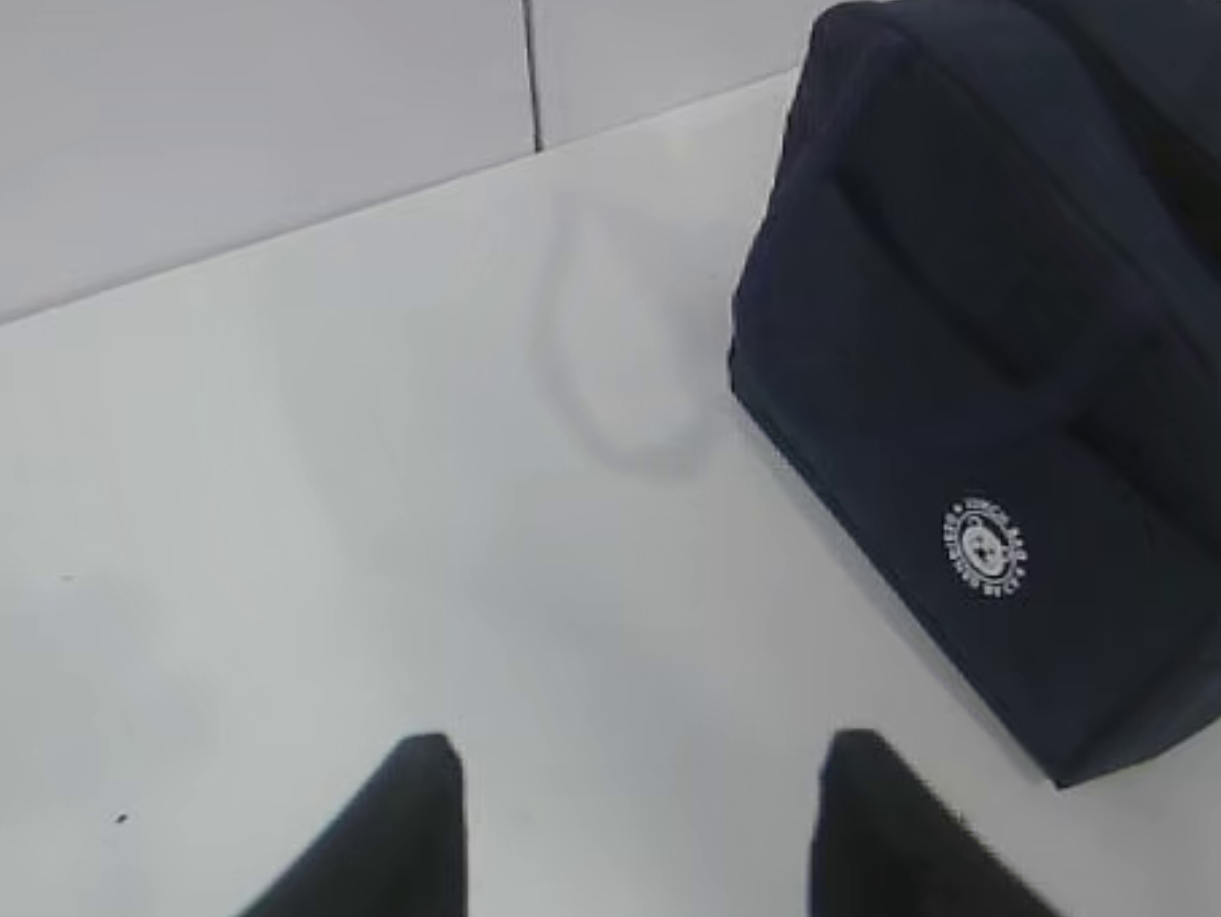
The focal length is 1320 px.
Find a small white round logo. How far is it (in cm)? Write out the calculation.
Location: (982, 541)
Endpoints: (962, 500), (1008, 592)
Size in pixels = √((1008 − 962)² + (592 − 500)²) = 103 px
Actual size ≈ 3.3 cm
Depth = focal length × actual size / size in pixels = 1320 × 3.3 / 103 = 42.3 cm
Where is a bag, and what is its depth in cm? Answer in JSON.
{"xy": [1109, 299], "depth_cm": 34.6}
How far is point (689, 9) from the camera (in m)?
0.618
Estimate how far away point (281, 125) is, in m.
0.562
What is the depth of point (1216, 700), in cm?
40.9
